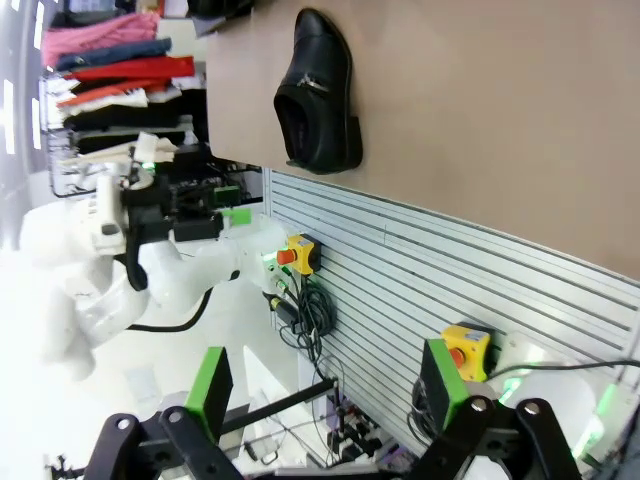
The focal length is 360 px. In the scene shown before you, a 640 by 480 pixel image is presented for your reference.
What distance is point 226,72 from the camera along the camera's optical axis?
2.729 ft

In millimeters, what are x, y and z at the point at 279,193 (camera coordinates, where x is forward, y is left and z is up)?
(1028, 114, 154)

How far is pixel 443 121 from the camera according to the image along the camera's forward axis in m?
0.380

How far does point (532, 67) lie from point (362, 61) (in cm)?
25.0

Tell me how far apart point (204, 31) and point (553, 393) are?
3.314 ft

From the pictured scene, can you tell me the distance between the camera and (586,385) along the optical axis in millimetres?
380

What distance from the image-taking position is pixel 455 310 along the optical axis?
593 mm

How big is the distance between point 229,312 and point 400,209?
4.237 ft

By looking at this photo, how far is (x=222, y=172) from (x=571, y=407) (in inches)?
128.61

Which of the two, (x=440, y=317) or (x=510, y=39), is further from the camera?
(x=440, y=317)

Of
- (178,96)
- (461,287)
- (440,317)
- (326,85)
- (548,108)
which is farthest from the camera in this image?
(178,96)

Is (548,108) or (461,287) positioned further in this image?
(461,287)

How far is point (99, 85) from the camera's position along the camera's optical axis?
4.983ft

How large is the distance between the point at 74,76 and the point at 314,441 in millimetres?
1943

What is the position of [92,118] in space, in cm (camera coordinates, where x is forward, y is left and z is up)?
(155.4, 118.8, 67.5)

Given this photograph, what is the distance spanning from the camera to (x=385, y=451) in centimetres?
80.2

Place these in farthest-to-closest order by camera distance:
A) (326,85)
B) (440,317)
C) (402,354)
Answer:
1. (402,354)
2. (440,317)
3. (326,85)

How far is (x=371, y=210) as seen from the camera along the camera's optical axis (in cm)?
72.1

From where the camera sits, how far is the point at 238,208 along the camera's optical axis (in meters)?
0.472

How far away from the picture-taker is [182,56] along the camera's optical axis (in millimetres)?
1754

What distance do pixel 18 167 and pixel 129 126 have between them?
5.307ft

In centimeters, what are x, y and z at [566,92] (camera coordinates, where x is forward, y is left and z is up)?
(25.4, -22.5, 14.1)

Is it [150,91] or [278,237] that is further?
[150,91]
